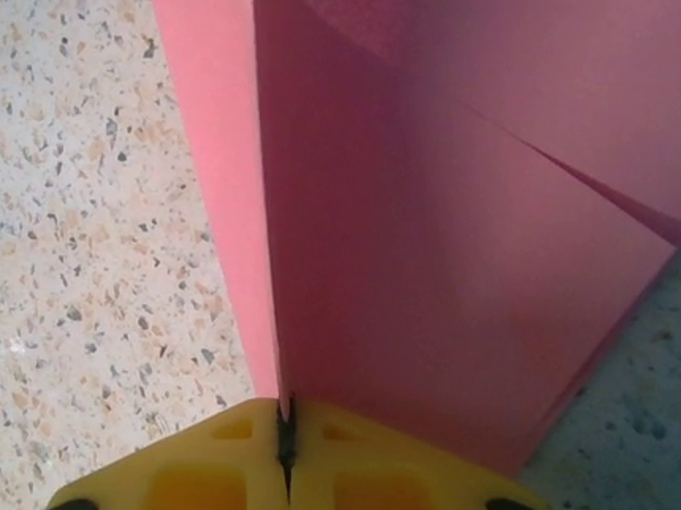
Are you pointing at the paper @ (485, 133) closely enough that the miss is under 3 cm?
no
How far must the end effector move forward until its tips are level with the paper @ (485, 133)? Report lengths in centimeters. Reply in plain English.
About 1.0 cm.
